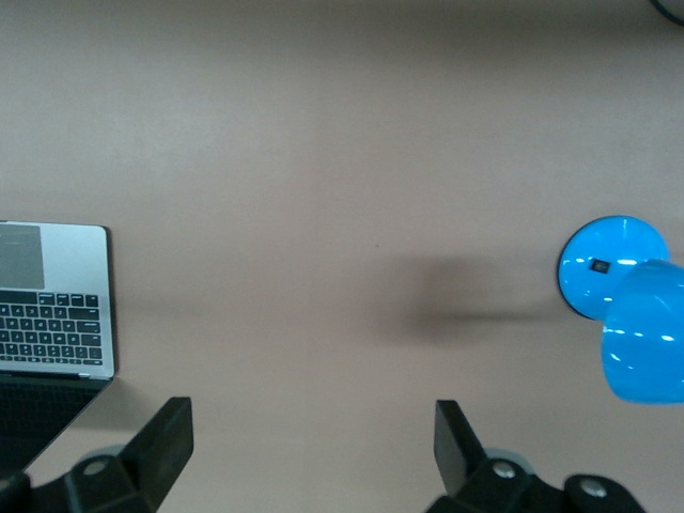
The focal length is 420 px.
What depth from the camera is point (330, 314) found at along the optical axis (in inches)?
21.91

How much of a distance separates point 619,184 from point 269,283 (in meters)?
0.470

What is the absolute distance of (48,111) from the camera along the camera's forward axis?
509 mm

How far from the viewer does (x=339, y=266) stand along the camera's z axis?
1.786 ft

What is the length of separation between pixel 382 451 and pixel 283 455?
0.142 m

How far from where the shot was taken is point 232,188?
52.6 cm

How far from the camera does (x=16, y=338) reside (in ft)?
1.821

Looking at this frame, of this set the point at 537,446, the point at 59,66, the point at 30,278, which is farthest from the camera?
the point at 537,446

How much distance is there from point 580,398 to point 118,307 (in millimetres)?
653

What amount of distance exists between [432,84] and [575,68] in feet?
0.577

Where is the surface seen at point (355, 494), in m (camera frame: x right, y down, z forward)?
(0.016, 0.349, 0.607)

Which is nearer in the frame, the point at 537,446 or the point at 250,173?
the point at 250,173

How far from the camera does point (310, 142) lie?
0.516m

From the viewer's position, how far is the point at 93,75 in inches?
19.74

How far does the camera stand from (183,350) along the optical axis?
565mm

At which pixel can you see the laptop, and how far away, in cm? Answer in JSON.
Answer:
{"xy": [53, 305], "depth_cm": 54.6}

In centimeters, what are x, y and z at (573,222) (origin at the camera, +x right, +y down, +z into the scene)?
(29.7, -4.6, 53.4)

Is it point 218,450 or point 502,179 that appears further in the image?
point 218,450
